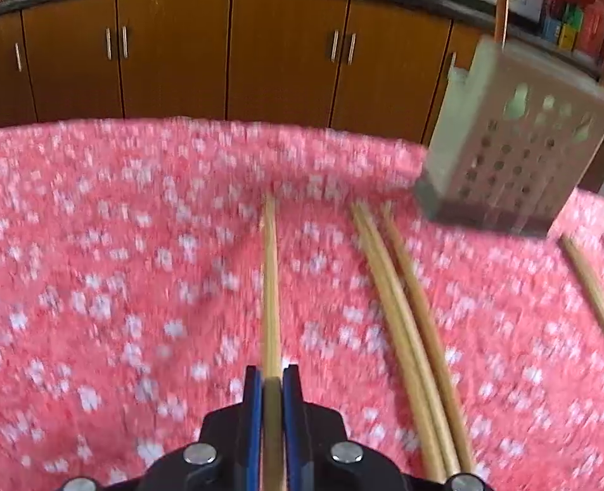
Distance from pixel [499, 448] to pixel [106, 339]?
A) 32.7 cm
B) 20.0 cm
C) 7.4 cm
D) 12.2 cm
B
Calculate the distance from pixel [357, 205] to pixel [310, 22].
A) 57.4 cm
B) 109.7 cm
B
I'm trying to figure out if pixel [357, 205] or pixel [272, 372] is closer to the camera. Which?
A) pixel [357, 205]
B) pixel [272, 372]
B
Where along the depth axis is pixel [310, 22], counting from the camera?
A) 112.5 cm
B) 164.7 cm
A
For this image, determine the depth of pixel [495, 323].
A) 15.1 cm
B) 30.5 cm
C) 21.5 cm
C
pixel [499, 448] or pixel [565, 320] nearer to camera
A) pixel [499, 448]
B) pixel [565, 320]
A
Estimate depth: pixel [106, 339].
A) 16.8 cm
B) 8.8 cm
A
